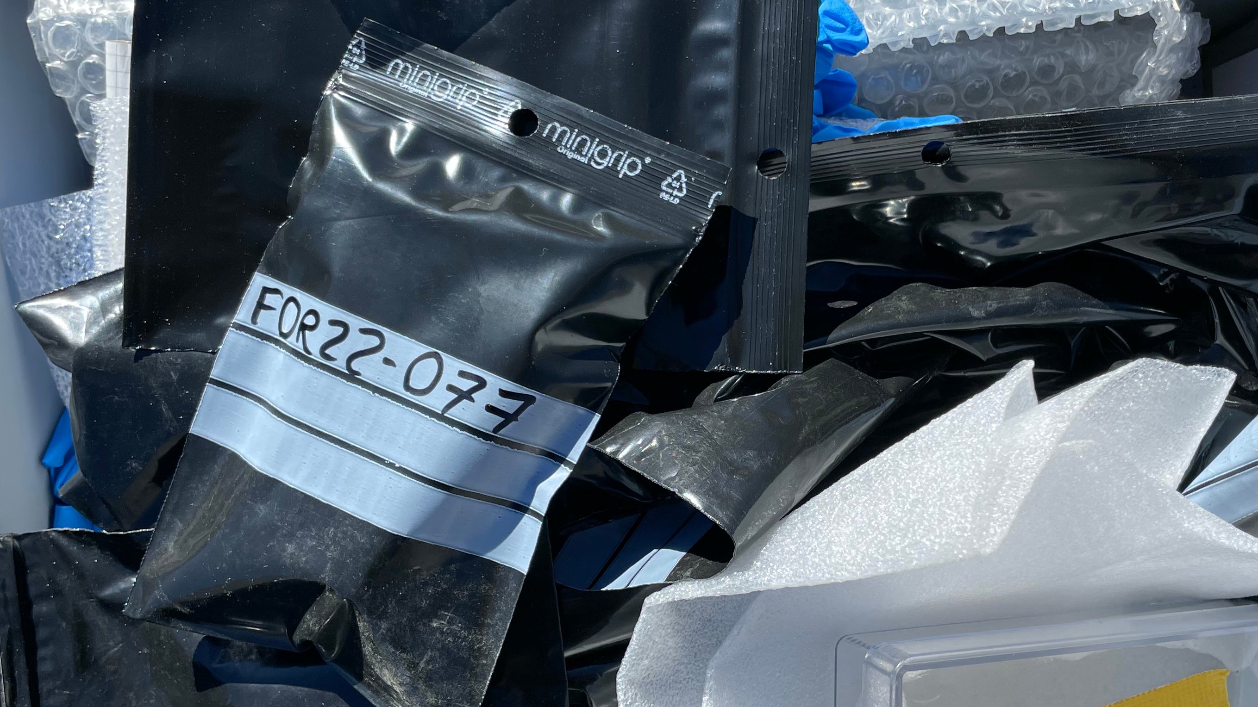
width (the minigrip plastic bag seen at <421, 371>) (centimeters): 9.1
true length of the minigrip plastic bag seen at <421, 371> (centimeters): 14.7
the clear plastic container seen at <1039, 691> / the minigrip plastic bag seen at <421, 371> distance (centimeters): 17.8
